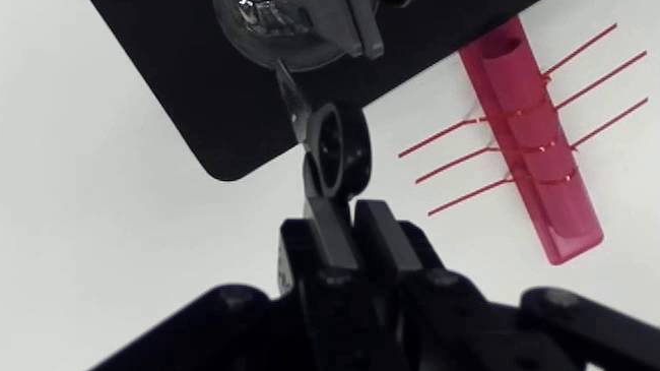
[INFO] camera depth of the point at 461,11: 49.2 cm.
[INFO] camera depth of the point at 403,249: 14.7 cm.
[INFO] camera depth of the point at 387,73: 49.6 cm.
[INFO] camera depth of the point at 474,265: 57.5 cm.
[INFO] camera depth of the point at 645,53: 53.8 cm.
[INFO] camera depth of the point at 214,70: 47.0 cm.
